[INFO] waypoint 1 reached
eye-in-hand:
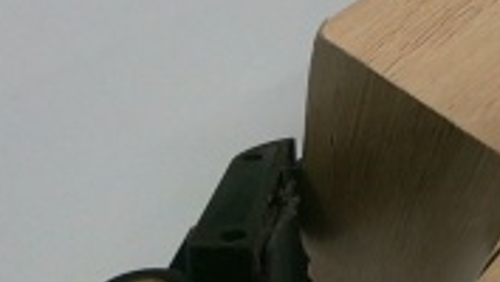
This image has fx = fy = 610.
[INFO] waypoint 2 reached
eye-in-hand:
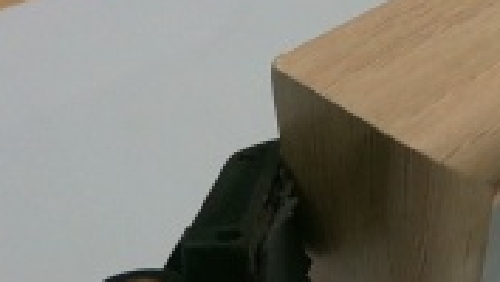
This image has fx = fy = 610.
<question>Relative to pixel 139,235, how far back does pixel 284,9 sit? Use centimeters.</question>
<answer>Looks like 8.4 cm.</answer>
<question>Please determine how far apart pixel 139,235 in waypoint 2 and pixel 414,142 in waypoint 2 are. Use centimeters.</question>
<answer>Just about 15.5 cm.</answer>
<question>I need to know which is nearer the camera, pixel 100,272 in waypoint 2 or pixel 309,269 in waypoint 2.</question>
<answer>Pixel 309,269 in waypoint 2 is closer.</answer>
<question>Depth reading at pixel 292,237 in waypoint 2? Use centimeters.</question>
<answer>9.2 cm from the camera.</answer>
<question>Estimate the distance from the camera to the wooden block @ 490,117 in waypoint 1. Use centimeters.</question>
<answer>Estimated at 7.3 cm.</answer>
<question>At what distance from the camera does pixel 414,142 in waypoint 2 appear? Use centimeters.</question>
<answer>Somewhere near 6.9 cm.</answer>
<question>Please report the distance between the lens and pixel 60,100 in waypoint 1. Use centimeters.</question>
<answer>Maybe 23.9 cm.</answer>
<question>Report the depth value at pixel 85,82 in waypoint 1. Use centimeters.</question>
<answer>24.5 cm or so.</answer>
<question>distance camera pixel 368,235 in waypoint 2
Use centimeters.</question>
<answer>8.4 cm from the camera.</answer>
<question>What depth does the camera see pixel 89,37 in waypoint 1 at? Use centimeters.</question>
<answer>I'd say 26.2 cm.</answer>
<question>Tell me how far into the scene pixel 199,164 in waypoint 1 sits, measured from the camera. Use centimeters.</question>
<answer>About 21.7 cm from the camera.</answer>
